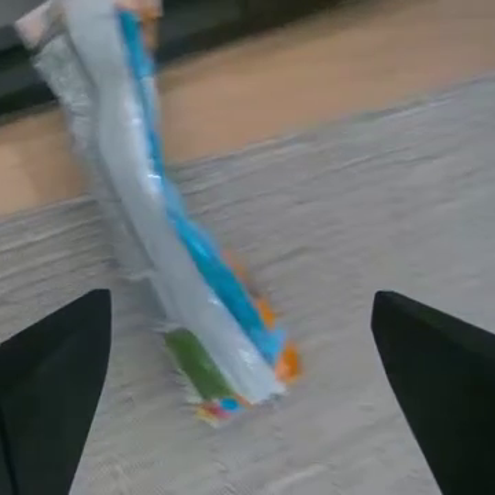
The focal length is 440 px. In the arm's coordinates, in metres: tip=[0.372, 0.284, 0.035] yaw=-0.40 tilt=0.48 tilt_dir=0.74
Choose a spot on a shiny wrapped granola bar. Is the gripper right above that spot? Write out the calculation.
Shiny wrapped granola bar: pixel (164, 220)
Spot straight below the gripper: (227, 317)
Gap right in the picture ≈ -0.018 m
Gap up in the picture ≈ 0.025 m
Picture right, in the arm's axes = (cos(yaw), sin(yaw)) = (cos(-0.40), sin(-0.40)) = (0.921, -0.389)
Picture up, in the arm's axes = (-sin(yaw), cos(yaw)) = (0.389, 0.921)
Move = gap right * picture right + gap up * picture up = -0.018 * (0.921, -0.389) + 0.025 * (0.389, 0.921) = (-0.007, 0.030) m
Goal = tip + move = (0.372, 0.284) + (-0.007, 0.030) = (0.365, 0.314) m
Length of the move = sqrt((-0.007)^2 + 0.030^2) = 0.031 m
Lined up (within 0.02 m)? 0.031 >= 0.02, so no
